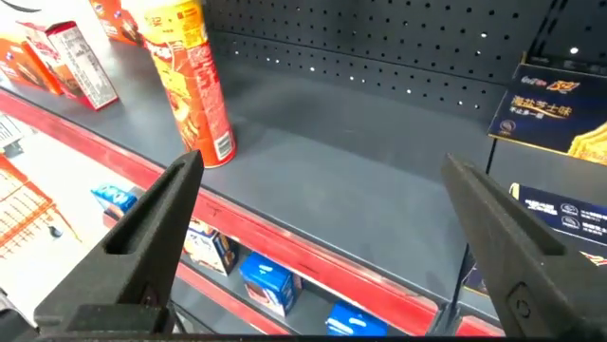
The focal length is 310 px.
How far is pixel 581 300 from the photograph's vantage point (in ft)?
0.214

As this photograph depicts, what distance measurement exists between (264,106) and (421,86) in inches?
9.50

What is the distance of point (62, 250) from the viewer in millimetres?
1405

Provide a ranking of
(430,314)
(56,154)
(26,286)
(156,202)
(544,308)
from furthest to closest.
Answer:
(56,154), (26,286), (430,314), (156,202), (544,308)

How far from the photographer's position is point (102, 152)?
0.462m

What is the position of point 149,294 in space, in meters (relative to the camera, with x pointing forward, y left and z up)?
(0.077, 0.039, -0.031)

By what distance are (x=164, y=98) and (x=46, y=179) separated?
1617 millimetres

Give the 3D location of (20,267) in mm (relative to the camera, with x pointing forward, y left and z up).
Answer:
(1363, 1265, -439)

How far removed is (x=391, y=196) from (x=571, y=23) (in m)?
0.265

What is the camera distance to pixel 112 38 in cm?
72.3

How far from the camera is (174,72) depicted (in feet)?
1.030

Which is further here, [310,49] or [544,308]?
[310,49]

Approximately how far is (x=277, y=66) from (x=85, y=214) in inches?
54.87

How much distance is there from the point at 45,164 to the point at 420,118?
208.9cm

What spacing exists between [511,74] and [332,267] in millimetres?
329

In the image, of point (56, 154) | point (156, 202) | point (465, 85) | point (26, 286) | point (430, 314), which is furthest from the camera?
point (56, 154)

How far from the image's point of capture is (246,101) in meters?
0.509

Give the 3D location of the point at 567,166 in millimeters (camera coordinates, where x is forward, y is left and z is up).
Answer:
(372, -321, 3)

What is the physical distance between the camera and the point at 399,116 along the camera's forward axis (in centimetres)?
45.6

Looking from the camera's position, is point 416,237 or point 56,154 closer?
point 416,237

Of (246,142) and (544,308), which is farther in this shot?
(246,142)

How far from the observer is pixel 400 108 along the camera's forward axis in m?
0.469

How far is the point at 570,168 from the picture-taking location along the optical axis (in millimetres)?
369
